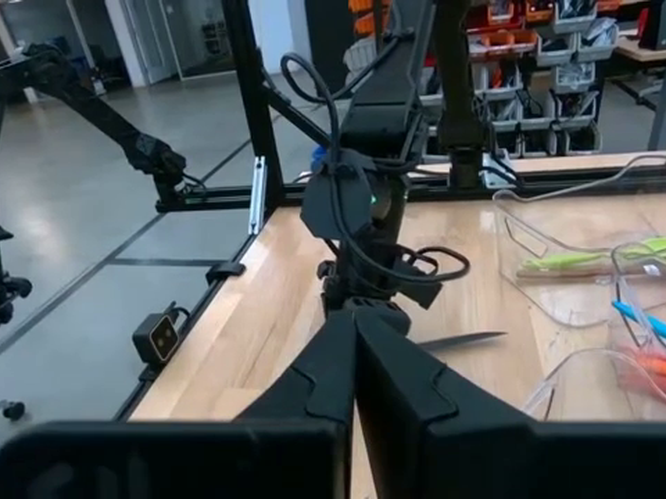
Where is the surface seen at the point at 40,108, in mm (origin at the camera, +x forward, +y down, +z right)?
(6095, -2007, -4165)

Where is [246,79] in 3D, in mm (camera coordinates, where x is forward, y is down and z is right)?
(767, -294, -151)

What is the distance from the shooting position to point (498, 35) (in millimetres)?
2184

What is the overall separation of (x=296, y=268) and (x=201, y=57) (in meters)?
5.939

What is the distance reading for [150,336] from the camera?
504mm

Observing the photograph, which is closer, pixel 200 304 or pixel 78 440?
pixel 78 440

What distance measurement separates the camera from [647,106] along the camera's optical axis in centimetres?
352.9

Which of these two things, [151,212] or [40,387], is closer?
[40,387]

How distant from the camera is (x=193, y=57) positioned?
5758 millimetres

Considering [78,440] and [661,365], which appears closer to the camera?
[78,440]

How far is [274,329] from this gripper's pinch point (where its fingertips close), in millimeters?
473

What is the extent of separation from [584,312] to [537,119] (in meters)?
2.025

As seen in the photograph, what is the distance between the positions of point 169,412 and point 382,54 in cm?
43.4

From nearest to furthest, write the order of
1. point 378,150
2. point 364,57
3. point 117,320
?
point 378,150 → point 117,320 → point 364,57

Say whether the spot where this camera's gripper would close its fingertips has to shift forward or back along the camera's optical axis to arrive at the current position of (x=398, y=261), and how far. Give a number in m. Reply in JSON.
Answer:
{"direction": "forward", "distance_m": 0.347}

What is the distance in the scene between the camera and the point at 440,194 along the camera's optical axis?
32.25 inches

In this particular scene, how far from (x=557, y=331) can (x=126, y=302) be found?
7.071 ft

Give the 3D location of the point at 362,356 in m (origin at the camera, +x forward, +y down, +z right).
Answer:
(0.086, 0.021, 0.005)

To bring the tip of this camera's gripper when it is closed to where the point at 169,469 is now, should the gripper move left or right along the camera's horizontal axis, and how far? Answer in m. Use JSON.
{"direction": "left", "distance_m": 0.017}

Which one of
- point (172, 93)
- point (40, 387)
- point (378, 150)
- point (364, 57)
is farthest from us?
point (172, 93)

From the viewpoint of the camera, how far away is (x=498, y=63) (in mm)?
2234

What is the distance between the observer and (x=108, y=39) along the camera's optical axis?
5.452 meters

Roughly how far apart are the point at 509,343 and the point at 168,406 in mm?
378

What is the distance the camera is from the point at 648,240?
61.5 centimetres

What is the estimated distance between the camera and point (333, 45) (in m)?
4.063

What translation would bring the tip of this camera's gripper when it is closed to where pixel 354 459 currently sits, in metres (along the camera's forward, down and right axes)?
(0.286, 0.167, 0.015)

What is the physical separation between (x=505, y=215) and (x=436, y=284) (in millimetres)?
308
